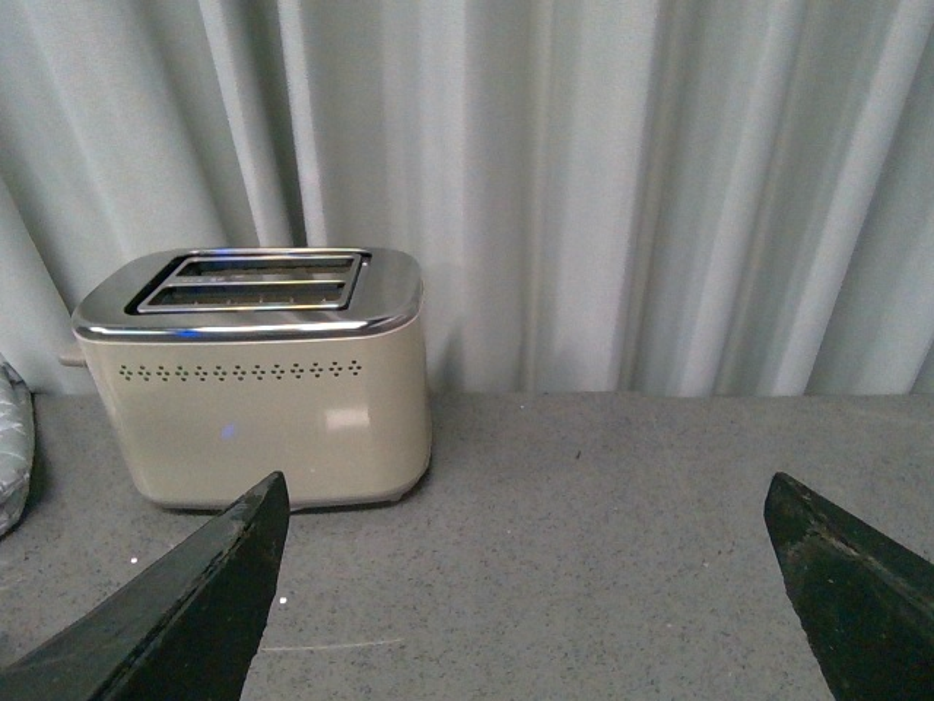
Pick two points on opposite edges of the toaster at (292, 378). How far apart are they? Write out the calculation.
True size ≈ 23.7 cm
Endpoints: (94, 378), (425, 378)
Apparent size = 425 − 94 = 331 px
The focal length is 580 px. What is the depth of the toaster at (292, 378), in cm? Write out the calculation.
Distance = focal length × true size / apparent size = 580 × 23.7 / 331 = 41.5 cm
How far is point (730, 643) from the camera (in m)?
0.381
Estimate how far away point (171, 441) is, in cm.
43.5
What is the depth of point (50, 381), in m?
0.632
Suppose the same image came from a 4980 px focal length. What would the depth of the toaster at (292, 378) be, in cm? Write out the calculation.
Distance = focal length × true size / apparent size = 4980 × 23.7 / 331 = 356.6 cm
